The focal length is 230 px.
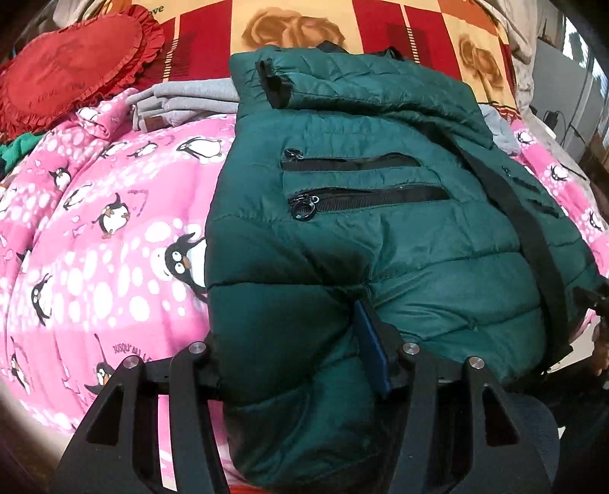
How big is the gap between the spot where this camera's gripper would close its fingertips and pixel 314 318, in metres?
0.03

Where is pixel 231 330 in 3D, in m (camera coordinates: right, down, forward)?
(-0.028, 0.032, 0.086)

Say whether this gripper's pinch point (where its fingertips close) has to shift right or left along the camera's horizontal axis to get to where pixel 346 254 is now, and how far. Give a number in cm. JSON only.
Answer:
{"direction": "right", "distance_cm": 2.2}

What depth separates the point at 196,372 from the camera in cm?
6.7

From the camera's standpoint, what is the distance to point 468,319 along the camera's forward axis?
8.9 cm

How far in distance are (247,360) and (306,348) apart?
0.03 m

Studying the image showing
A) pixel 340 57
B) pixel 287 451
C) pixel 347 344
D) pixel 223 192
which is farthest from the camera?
pixel 340 57

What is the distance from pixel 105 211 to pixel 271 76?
232 millimetres

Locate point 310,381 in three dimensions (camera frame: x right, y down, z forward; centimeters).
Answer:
(0.4, 5.7, 9.0)

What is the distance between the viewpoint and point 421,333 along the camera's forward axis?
0.09 m

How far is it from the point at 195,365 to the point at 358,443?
72mm

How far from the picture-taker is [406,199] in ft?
0.43

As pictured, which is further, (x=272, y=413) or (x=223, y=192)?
(x=223, y=192)

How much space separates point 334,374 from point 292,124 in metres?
0.20

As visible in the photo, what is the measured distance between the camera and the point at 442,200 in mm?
132

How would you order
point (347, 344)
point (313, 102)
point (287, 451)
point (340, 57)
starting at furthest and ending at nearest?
point (340, 57) > point (313, 102) > point (347, 344) > point (287, 451)

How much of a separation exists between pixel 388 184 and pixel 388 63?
27.6 cm

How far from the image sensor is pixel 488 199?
0.13 meters

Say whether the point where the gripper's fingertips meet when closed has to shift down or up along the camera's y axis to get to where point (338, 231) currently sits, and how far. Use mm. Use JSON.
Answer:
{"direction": "up", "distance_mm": 44}

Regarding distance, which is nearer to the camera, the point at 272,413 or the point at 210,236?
the point at 272,413

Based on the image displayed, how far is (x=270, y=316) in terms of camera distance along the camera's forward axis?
0.09 meters

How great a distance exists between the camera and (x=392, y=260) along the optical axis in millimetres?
109

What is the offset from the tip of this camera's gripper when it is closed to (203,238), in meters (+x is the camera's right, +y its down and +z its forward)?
(-0.065, -0.043, 0.015)

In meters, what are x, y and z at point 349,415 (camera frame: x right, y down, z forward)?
(0.020, 0.068, 0.077)

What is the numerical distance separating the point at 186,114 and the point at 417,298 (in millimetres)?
389

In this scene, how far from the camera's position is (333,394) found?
85 mm

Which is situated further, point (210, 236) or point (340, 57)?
point (340, 57)
